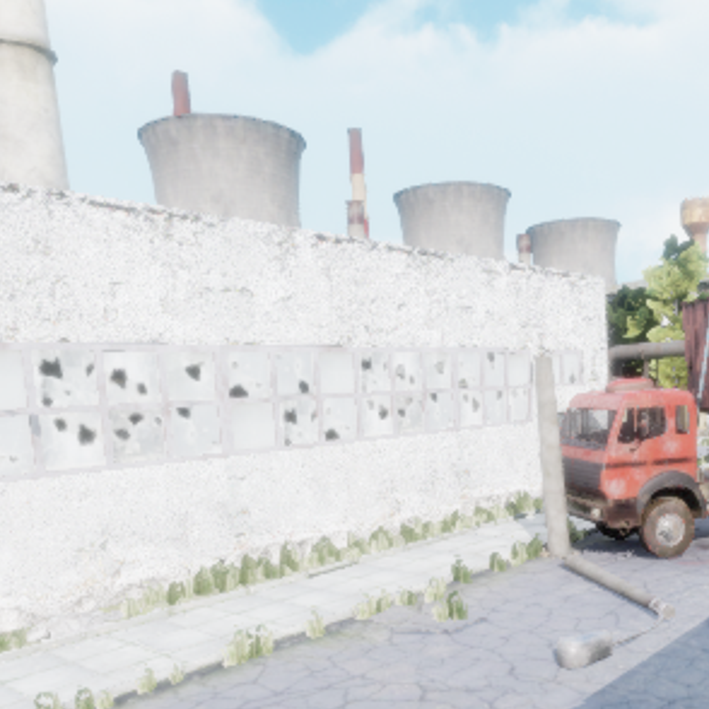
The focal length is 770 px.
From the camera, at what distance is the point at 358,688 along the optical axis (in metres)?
10.1

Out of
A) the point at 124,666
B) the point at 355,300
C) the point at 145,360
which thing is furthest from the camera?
the point at 145,360

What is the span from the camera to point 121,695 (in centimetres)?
1079

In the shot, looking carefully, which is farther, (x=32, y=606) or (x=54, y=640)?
(x=32, y=606)

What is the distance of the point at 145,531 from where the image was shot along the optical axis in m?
16.6

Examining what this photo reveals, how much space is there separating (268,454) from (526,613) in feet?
26.3

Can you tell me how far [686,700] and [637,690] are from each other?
651 millimetres

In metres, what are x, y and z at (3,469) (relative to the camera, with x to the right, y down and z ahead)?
(-8.77, 3.12, 21.37)

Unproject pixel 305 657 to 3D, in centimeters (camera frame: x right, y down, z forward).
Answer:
(-75, 469, 1164)

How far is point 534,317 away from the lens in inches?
1039

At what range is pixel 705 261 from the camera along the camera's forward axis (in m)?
33.3

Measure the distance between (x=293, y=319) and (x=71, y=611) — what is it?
815 centimetres

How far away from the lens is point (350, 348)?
2077cm

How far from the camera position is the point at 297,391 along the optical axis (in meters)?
42.5

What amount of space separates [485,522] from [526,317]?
314 inches

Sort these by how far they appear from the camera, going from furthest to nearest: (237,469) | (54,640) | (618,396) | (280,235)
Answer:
(280,235)
(237,469)
(618,396)
(54,640)

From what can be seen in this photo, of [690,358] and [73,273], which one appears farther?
[690,358]

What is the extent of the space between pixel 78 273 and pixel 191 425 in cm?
1118

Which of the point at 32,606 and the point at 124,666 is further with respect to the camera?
the point at 32,606

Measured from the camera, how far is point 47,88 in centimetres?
3656

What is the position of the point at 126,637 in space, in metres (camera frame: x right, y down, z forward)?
(-3.87, 4.95, 13.57)

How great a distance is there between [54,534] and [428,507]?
34.0ft

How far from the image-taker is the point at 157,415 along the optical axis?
28.4m
